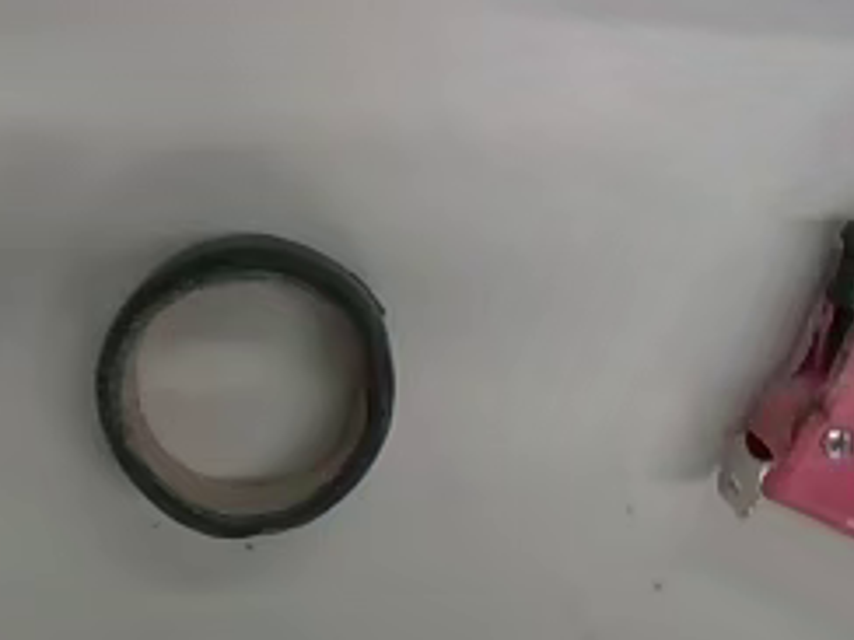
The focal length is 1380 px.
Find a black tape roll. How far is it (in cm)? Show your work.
Position in the image: (215, 505)
Edge pixels: (141, 491), (354, 278)
Span in the image = √((354 - 141)² + (491 - 278)²) = 301 px
Physical span ≈ 4.0 cm
Distance = focal length × physical span / span in the image = 1380 × 4.0 / 301 = 18.3 cm
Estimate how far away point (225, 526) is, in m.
0.184
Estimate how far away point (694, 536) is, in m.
0.187
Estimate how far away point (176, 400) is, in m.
0.187
